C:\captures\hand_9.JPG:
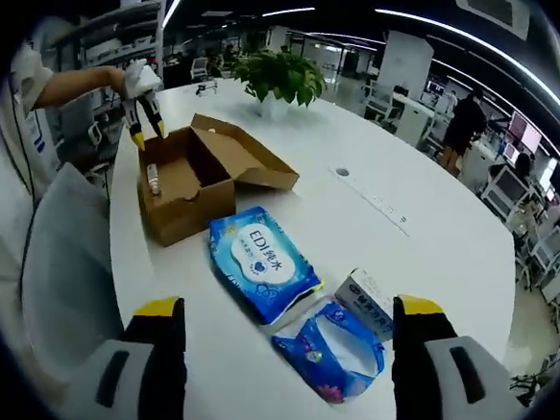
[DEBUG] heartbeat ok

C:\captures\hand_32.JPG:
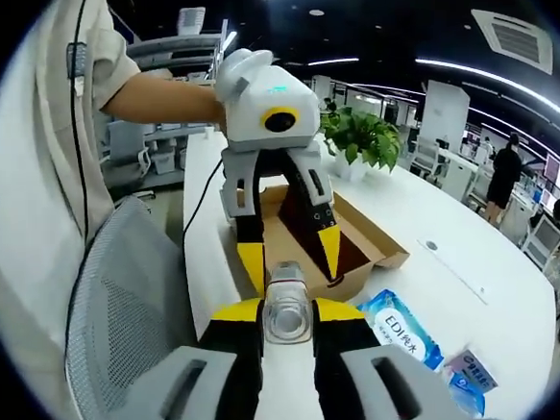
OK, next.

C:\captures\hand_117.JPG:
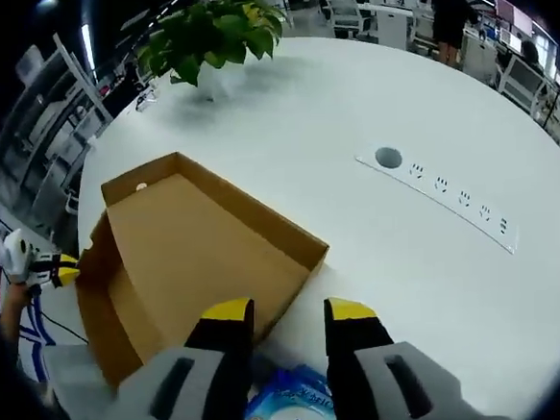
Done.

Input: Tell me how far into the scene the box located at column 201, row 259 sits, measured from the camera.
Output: ~7.8 inches
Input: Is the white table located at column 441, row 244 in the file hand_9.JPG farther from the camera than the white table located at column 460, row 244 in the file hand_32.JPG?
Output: No
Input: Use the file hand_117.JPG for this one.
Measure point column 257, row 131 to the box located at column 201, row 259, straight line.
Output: ~10.0 inches
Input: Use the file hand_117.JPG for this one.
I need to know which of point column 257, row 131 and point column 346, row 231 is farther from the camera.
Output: Point column 257, row 131
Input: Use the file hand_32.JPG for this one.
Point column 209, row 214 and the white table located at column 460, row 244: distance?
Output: ~30.9 inches
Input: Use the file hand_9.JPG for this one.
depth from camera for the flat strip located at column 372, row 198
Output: ~18.6 inches
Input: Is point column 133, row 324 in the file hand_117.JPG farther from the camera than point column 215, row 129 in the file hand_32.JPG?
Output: No
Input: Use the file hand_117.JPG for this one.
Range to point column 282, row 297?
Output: ~6.8 inches
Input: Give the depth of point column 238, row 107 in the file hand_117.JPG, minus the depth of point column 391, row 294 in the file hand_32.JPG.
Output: 5.6 inches
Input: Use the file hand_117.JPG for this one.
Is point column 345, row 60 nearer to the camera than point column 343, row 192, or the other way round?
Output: Point column 343, row 192
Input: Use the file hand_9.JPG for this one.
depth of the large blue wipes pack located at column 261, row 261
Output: ~11.2 inches
